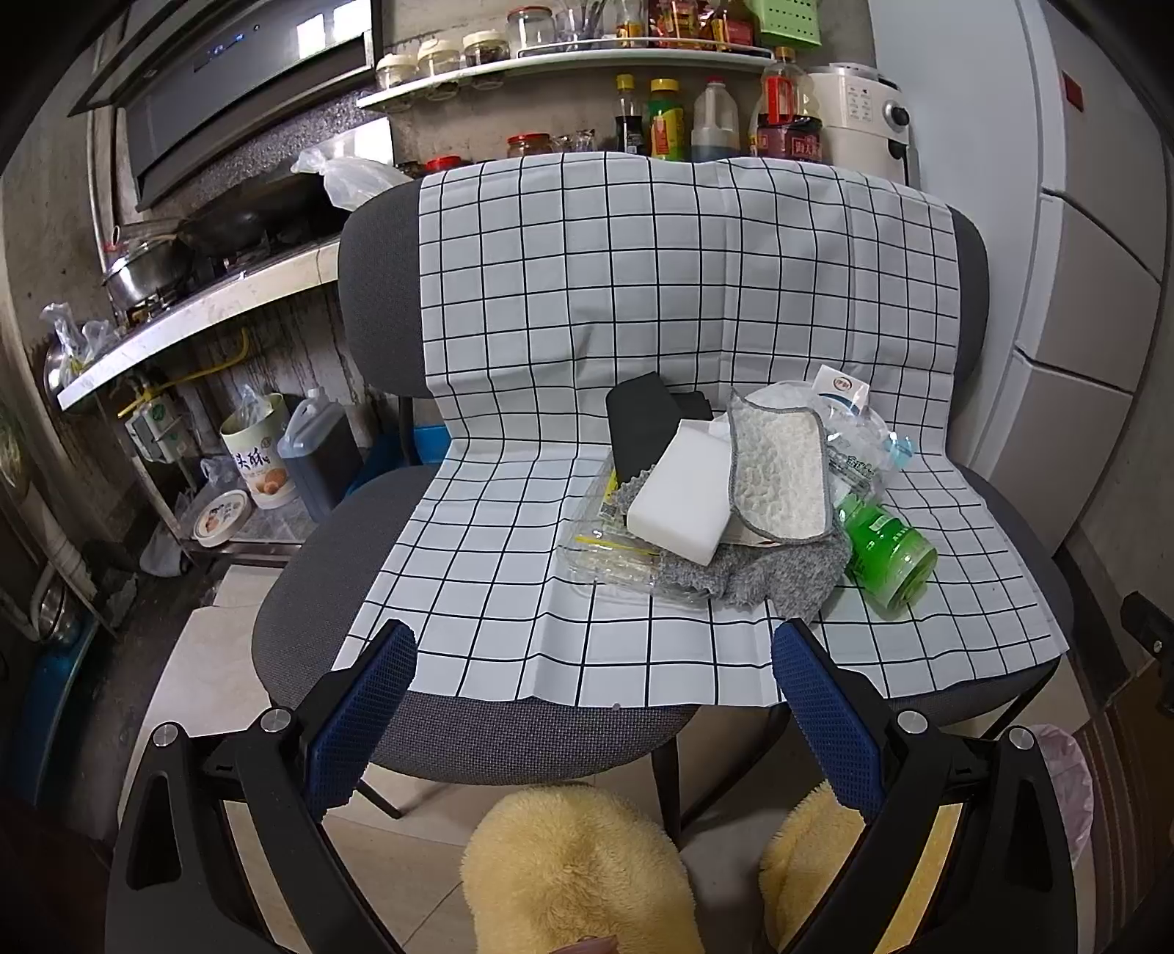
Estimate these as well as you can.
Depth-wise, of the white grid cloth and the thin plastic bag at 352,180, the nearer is the white grid cloth.
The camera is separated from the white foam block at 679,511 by 32.8 cm.
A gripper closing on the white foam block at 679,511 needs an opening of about 6.7 cm.
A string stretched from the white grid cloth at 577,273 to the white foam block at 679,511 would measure 27.9 cm.
